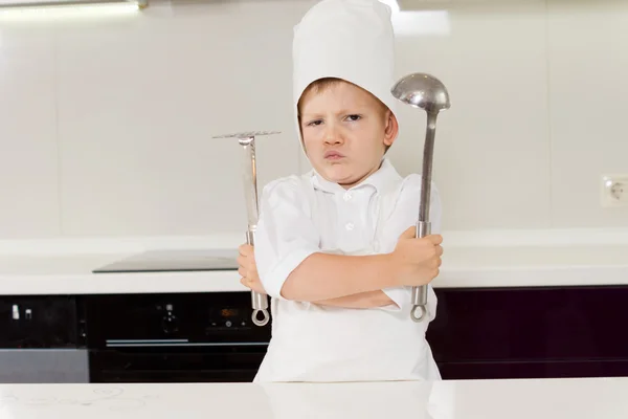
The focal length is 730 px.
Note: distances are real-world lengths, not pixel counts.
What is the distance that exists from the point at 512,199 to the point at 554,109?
229mm

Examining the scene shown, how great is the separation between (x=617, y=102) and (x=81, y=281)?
4.06ft

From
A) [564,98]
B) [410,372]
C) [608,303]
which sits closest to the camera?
[410,372]

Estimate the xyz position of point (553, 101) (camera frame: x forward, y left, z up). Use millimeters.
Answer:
(1692, -555, 251)

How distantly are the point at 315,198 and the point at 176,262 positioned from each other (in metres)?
0.61

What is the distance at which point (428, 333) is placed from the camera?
1.35 meters

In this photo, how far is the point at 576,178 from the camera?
1695 millimetres

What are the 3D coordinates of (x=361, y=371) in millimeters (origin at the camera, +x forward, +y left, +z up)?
(905, -59, -201)

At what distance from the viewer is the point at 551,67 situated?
5.54ft

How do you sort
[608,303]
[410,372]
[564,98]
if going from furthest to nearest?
1. [564,98]
2. [608,303]
3. [410,372]

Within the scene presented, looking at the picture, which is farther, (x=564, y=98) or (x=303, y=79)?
(x=564, y=98)

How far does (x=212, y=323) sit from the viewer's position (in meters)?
1.39

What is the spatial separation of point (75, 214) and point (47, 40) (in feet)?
1.41

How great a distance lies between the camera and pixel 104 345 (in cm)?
141

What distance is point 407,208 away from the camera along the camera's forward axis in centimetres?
94

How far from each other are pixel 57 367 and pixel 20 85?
0.75 metres

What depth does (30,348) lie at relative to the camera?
142cm

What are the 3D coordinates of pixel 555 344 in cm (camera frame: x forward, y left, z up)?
(135, -45, -25)

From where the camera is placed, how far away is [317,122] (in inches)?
37.9

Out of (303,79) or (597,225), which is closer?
(303,79)

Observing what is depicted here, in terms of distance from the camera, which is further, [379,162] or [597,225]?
[597,225]

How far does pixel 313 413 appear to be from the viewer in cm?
60

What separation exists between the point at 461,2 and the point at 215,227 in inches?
30.9
